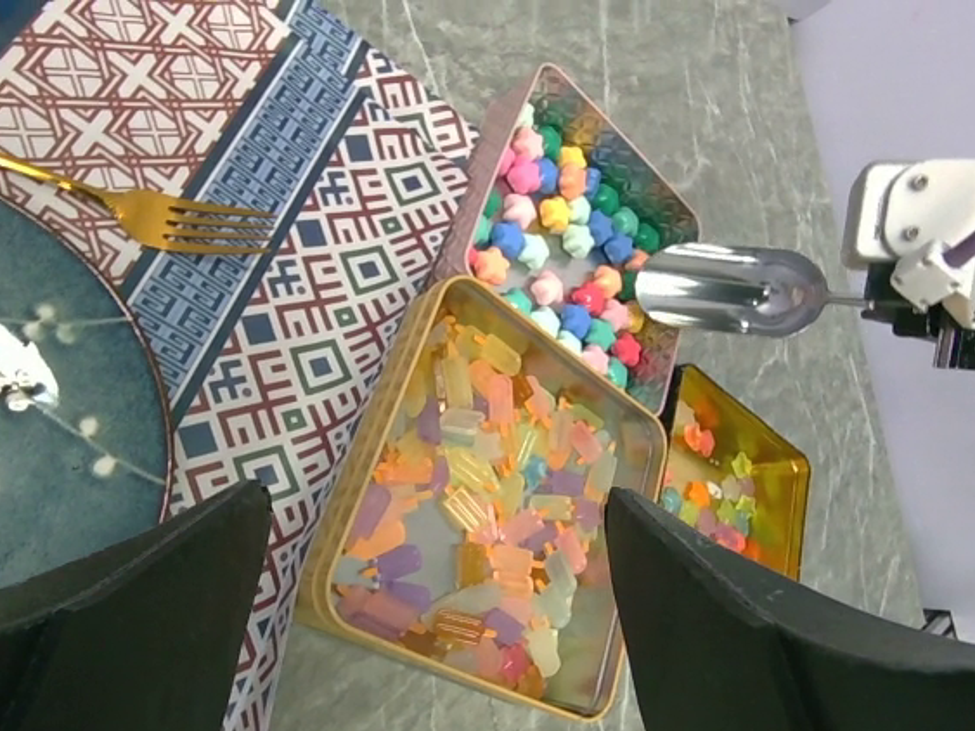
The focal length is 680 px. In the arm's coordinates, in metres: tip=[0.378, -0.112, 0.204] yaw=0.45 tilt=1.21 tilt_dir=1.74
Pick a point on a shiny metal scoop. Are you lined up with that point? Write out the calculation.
Shiny metal scoop: pixel (768, 293)
Where the gripper would land if lowered straight down: (199, 540)
Error right in the picture ≈ 0.303 m
Error up in the picture ≈ 0.162 m
Picture right, in the arm's axes = (cos(yaw), sin(yaw)) = (cos(0.45), sin(0.45)) = (0.900, 0.435)
Picture up, in the arm's axes = (-sin(yaw), cos(yaw)) = (-0.435, 0.900)
Move = error right · picture right + error up · picture up = 0.303 · (0.900, 0.435) + 0.162 · (-0.435, 0.900) = (0.202, 0.278) m
New position = tip + move = (0.378, -0.112) + (0.202, 0.278) = (0.580, 0.166) m
Length of the move = √(0.202² + 0.278²) = 0.344 m
Lined up (within 0.02 m)? 0.344 ≥ 0.02, so no
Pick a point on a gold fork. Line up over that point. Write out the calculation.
Gold fork: pixel (167, 224)
Where the gripper would land if lowered straight down: (199, 540)
Error right in the picture ≈ -0.031 m
Error up in the picture ≈ 0.140 m
Picture right, in the arm's axes = (cos(yaw), sin(yaw)) = (cos(0.45), sin(0.45)) = (0.900, 0.435)
Picture up, in the arm's axes = (-sin(yaw), cos(yaw)) = (-0.435, 0.900)
Move = error right · picture right + error up · picture up = -0.031 · (0.900, 0.435) + 0.140 · (-0.435, 0.900) = (-0.089, 0.113) m
New position = tip + move = (0.378, -0.112) + (-0.089, 0.113) = (0.289, 0.001) m
Length of the move = √((-0.089)² + 0.113²) = 0.144 m
Lined up already (within 0.02 m)? 0.144 ≥ 0.02, so no
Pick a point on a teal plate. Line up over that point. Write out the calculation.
Teal plate: pixel (40, 414)
Where the gripper would land if lowered straight down: (199, 540)
Error right in the picture ≈ -0.068 m
Error up in the picture ≈ 0.044 m
Picture right, in the arm's axes = (cos(yaw), sin(yaw)) = (cos(0.45), sin(0.45)) = (0.900, 0.435)
Picture up, in the arm's axes = (-sin(yaw), cos(yaw)) = (-0.435, 0.900)
Move = error right · picture right + error up · picture up = -0.068 · (0.900, 0.435) + 0.044 · (-0.435, 0.900) = (-0.080, 0.010) m
New position = tip + move = (0.378, -0.112) + (-0.080, 0.010) = (0.298, -0.102) m
Length of the move = √((-0.080)² + 0.010²) = 0.081 m
Lined up already (within 0.02 m)? 0.081 ≥ 0.02, so no
